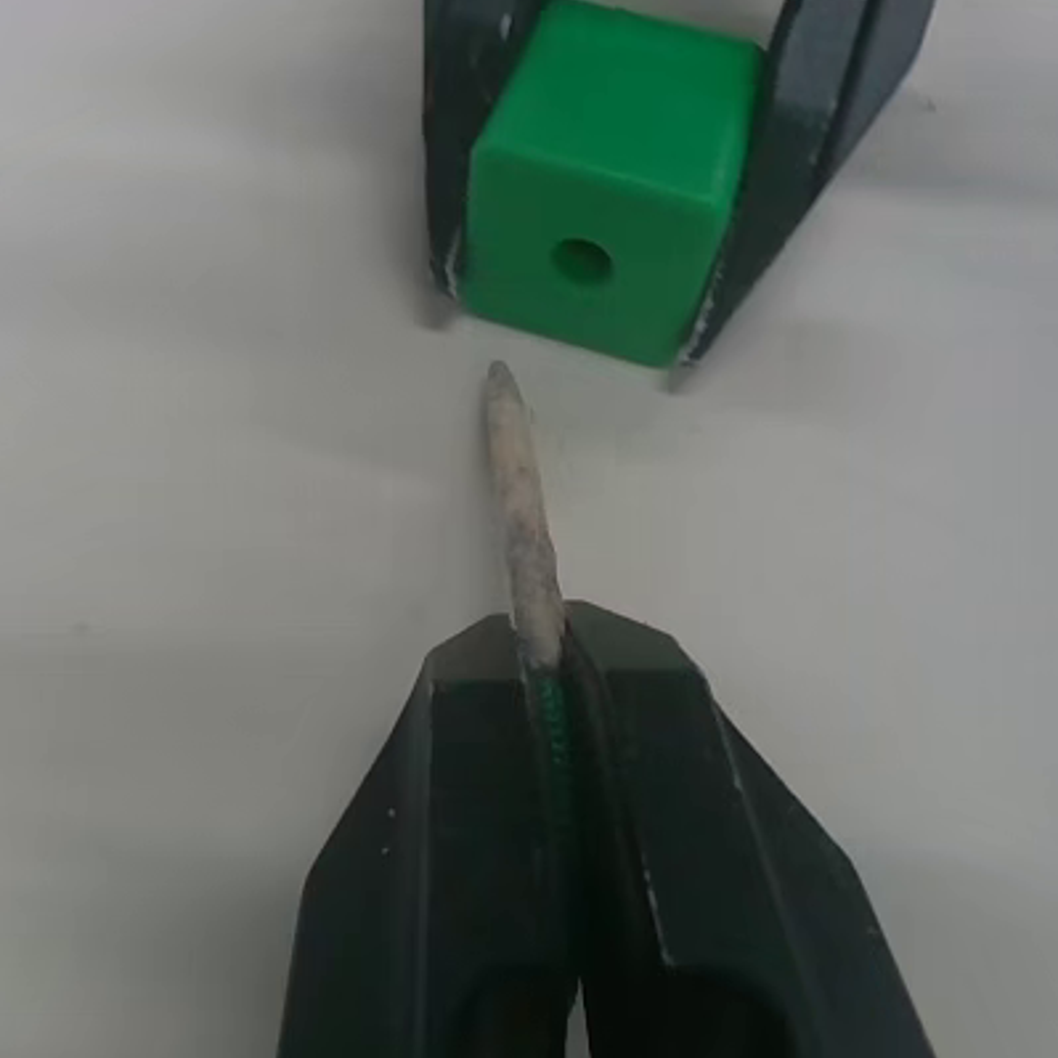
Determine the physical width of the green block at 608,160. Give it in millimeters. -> Close to 28 millimeters.
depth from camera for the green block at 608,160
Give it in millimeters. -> Estimated at 111 millimeters.
